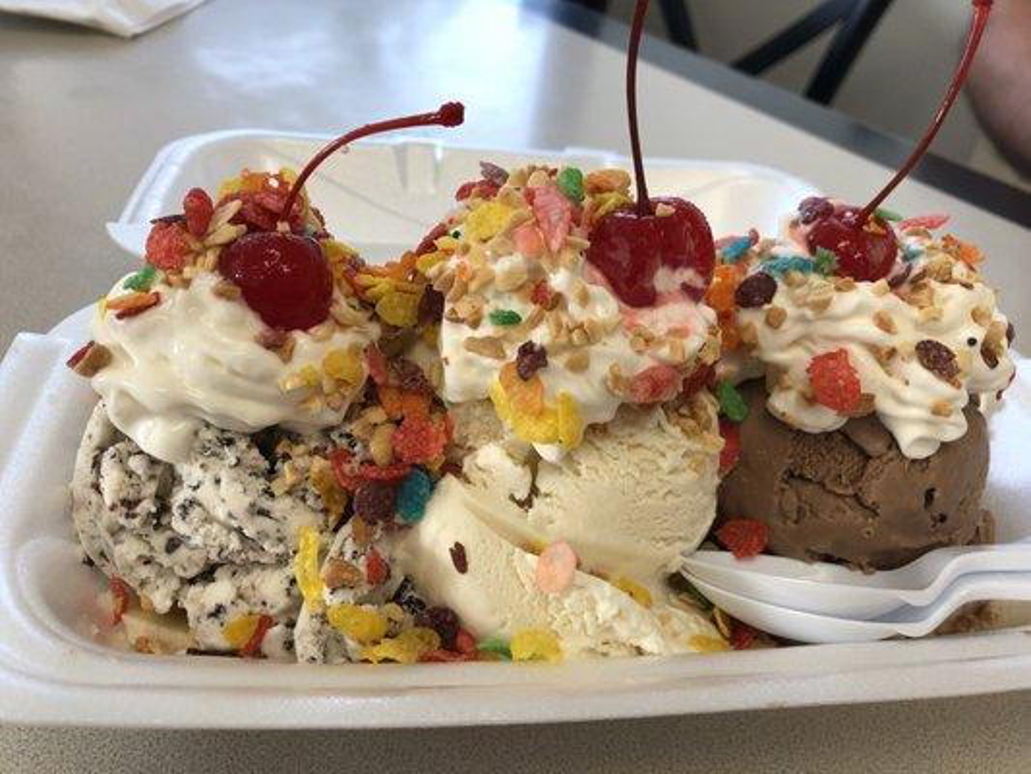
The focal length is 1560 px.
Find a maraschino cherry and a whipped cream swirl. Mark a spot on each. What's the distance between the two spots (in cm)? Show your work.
Maraschino cherry: pixel (300, 258), depth ≈ 28.9 cm
Whipped cream swirl: pixel (209, 370), depth ≈ 28.4 cm
Gap across the image ≈ 2.6 cm
Depth gap = 28.9 − 28.4 = 0.5 cm
Total distance = √(gap across the image² + depth gap²) = √(2.6² + 0.5²) = 2.6 cm
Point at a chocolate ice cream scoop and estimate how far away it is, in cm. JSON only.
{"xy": [855, 490], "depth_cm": 32.4}
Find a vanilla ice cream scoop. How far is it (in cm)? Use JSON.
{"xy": [515, 585], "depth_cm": 29.7}
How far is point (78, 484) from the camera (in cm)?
29.8
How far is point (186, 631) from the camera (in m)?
0.30
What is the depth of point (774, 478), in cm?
32.5
